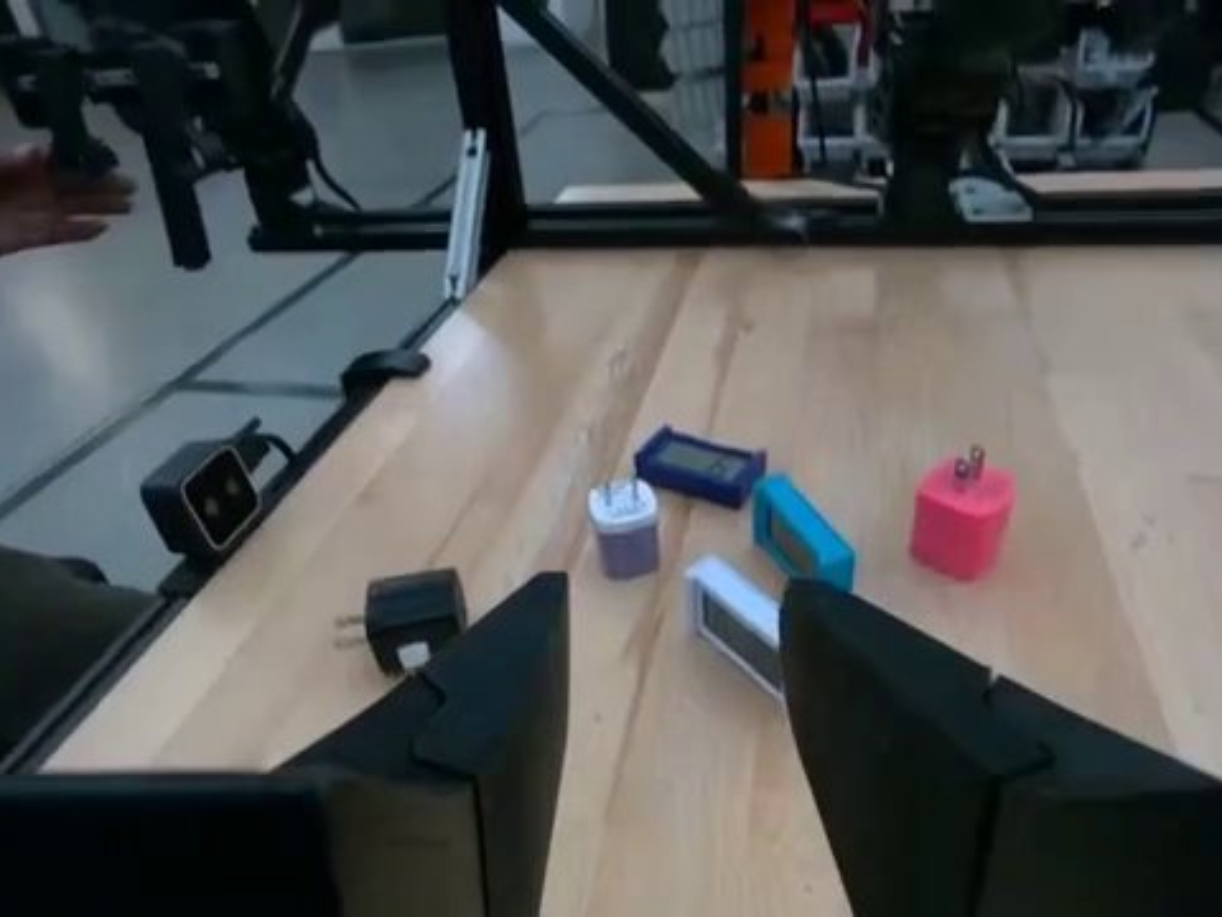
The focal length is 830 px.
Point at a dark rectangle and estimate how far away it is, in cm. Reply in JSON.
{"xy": [701, 464], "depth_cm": 43.4}
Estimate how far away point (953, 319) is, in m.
0.563
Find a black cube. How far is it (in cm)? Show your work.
Position in the image: (413, 615)
Edge pixels: (364, 629), (465, 614)
Apparent size = √((465 - 364)² + (629 - 614)²) = 102 px
Real size ≈ 4.1 cm
Depth = focal length × real size / apparent size = 830 × 4.1 / 102 = 33.4 cm
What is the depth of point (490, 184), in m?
0.735
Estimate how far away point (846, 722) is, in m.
0.083
